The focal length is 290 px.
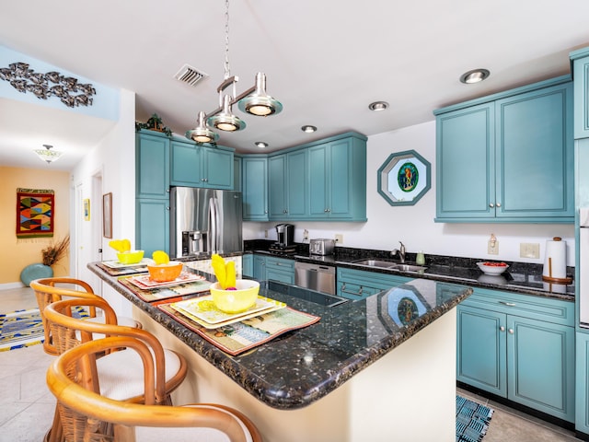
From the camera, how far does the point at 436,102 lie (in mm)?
2654

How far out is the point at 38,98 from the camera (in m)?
2.42

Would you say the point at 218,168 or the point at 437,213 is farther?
the point at 218,168

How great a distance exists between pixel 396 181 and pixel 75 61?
324 cm

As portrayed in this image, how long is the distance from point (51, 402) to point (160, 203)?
1.94m

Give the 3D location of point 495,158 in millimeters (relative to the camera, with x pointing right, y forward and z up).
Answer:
(1663, 2377, 514)

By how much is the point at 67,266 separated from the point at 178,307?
6667mm

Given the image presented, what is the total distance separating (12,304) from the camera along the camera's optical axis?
4.51 metres

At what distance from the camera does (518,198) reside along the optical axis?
7.45 feet

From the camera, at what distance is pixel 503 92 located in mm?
2309

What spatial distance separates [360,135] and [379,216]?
3.34 feet

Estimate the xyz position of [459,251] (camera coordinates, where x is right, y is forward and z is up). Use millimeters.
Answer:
(1639, 2852, -306)

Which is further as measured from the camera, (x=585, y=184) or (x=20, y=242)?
(x=20, y=242)

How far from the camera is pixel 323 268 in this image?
3.21 m

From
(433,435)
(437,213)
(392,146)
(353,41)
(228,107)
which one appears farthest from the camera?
(392,146)

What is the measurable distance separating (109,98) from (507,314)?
151 inches

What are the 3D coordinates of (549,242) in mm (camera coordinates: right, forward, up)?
(1890, 2127, -160)

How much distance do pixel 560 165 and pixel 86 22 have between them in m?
3.37

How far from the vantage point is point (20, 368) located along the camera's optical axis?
2629 mm

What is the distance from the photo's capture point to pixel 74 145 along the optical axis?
3738mm

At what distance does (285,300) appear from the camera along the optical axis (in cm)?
112

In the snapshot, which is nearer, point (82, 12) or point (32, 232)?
point (82, 12)

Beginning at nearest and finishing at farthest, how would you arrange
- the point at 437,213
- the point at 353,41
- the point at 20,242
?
the point at 353,41, the point at 437,213, the point at 20,242
